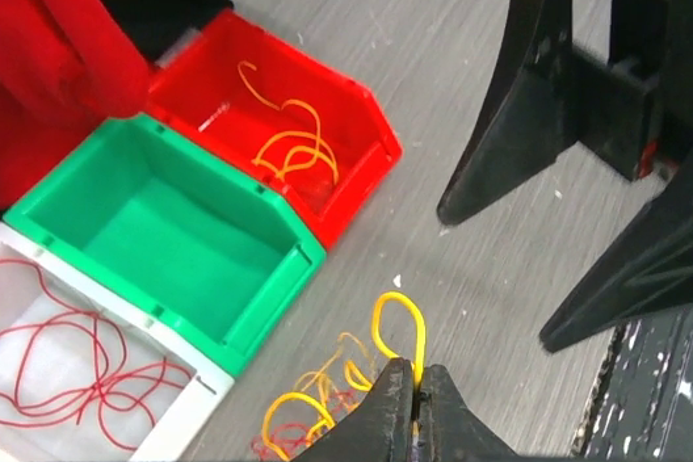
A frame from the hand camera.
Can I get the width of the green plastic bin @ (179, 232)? 12.0 centimeters.
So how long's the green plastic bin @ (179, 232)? 18.4 centimeters.
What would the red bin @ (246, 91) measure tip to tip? 18.1 centimeters.
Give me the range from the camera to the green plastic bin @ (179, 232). 47.1 centimeters.
